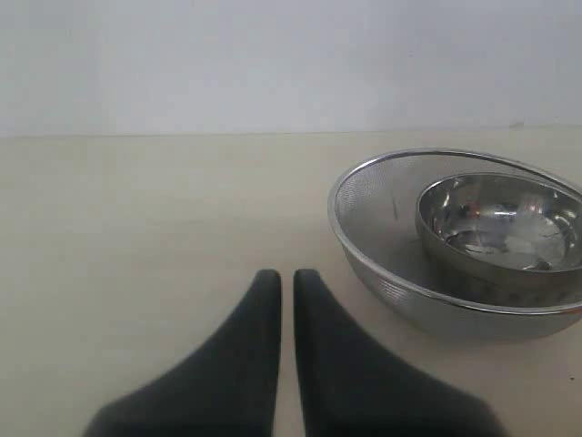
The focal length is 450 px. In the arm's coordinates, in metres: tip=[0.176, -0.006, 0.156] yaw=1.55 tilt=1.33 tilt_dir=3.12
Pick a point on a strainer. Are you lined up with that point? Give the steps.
Strainer: at (373, 218)
Going straight down, the gripper lands: below the picture
Offset right in the picture ≈ 0.074 m
Offset up in the picture ≈ 0.236 m
Picture right, in the arm's axes = (cos(yaw), sin(yaw)) = (cos(1.55), sin(1.55)) = (0.021, 1.000)
Picture up, in the arm's axes = (-sin(yaw), cos(yaw)) = (-1.000, 0.021)
Move = offset right × picture right + offset up × picture up = 0.074 × (0.021, 1.000) + 0.236 × (-1.000, 0.021) = (-0.234, 0.079) m
Goal = tip + move = (0.176, -0.006) + (-0.234, 0.079) = (-0.058, 0.073) m
Length of the move = √((-0.234)² + 0.079²) = 0.247 m
Lined up (within 0.02 m)? 0.247 ≥ 0.02, so no
